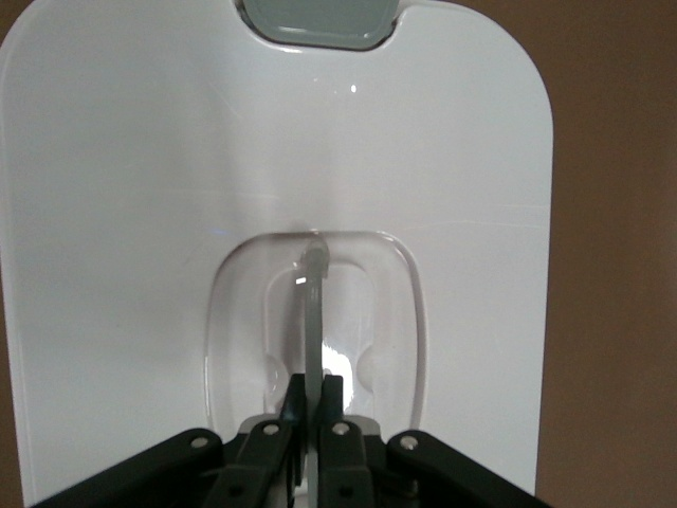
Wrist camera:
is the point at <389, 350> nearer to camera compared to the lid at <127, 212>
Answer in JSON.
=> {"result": false}
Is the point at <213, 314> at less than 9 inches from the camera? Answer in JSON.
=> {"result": true}
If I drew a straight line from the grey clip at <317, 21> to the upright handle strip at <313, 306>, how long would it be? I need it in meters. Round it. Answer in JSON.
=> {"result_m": 0.12}
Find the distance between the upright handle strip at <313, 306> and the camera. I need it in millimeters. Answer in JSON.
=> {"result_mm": 167}
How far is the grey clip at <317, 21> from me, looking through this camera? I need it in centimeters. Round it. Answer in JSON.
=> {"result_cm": 17}
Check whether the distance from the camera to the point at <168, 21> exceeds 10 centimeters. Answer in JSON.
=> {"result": true}
